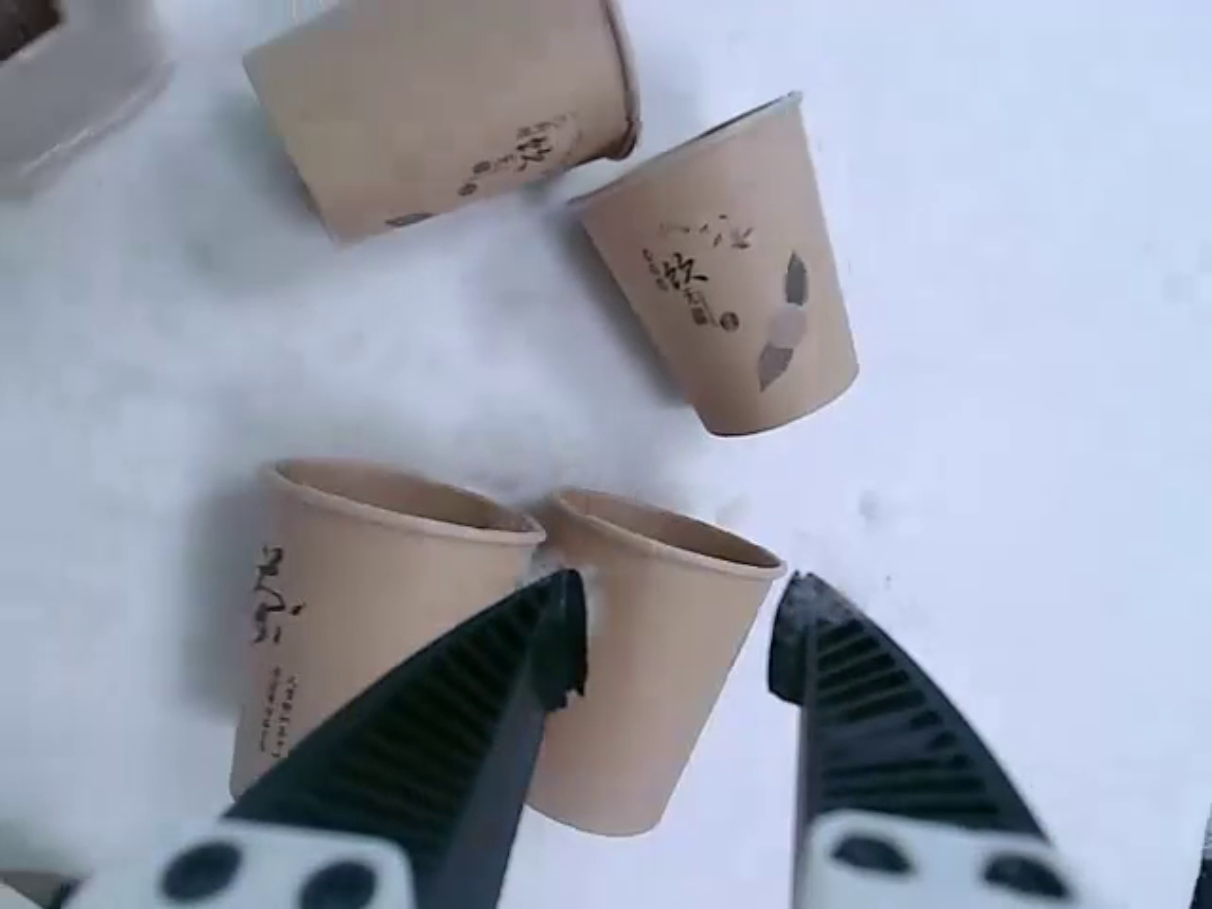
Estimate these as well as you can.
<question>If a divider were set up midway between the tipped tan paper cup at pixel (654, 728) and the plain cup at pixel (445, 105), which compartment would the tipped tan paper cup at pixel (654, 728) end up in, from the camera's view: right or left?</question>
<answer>right</answer>
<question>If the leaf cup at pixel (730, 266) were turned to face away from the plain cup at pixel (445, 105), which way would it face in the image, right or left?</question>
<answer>right</answer>
